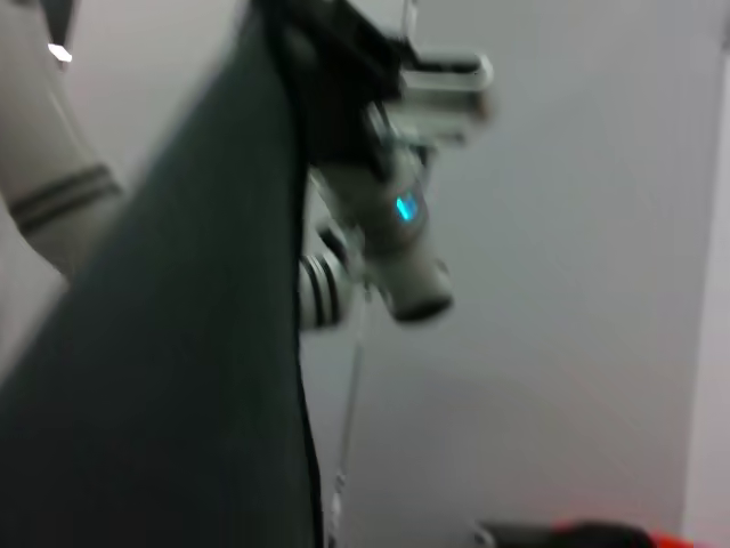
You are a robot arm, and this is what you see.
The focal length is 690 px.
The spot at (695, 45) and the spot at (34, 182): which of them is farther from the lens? spot at (695, 45)
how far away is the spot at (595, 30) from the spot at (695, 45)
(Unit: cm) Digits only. 13.0
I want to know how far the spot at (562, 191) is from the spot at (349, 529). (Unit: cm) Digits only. 44.3
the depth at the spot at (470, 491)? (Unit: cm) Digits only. 73.9
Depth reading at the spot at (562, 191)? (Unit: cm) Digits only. 80.3
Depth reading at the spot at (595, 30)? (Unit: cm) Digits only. 83.8
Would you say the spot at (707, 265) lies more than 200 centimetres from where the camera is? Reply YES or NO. NO
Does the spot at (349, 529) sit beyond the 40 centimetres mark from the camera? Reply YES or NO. YES
